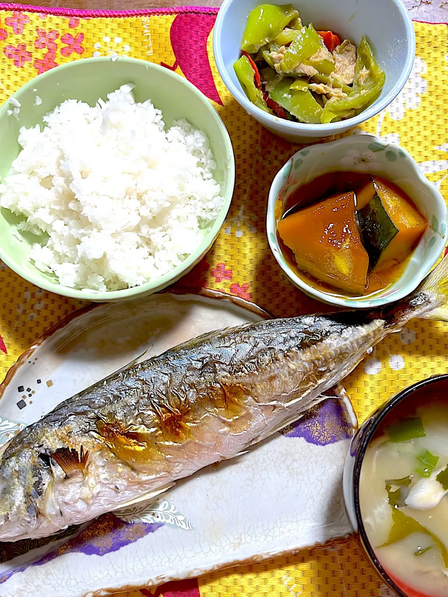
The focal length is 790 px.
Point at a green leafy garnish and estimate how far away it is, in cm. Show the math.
Position in the image: (407, 430)
Opposite edges: (388, 434), (423, 426)
Apparent span = sqrt((423 - 388)^2 + (434 - 426)^2) = 36 px
Actual span ≈ 1.8 cm
Distance = focal length * actual span / apparent span = 790 * 1.8 / 36 = 39.5 cm
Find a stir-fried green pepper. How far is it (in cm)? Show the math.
Position in the image: (360, 87)
Opposite edges: (327, 123), (374, 59)
Apparent span = sqrt((374 - 327)^2 + (123 - 59)^2) = 79 px
Actual span ≈ 4.2 cm
Distance = focal length * actual span / apparent span = 790 * 4.2 / 79 = 42.0 cm
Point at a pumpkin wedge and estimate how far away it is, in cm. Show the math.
Position in the image: (328, 242)
Opposite edges: (306, 208), (360, 294)
Apparent span = sqrt((360 - 306)^2 + (294 - 208)^2) = 102 px
Actual span ≈ 5.3 cm
Distance = focal length * actual span / apparent span = 790 * 5.3 / 102 = 41.0 cm
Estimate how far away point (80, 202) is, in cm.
41.0
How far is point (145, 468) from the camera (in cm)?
39.3
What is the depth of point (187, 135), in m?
0.434
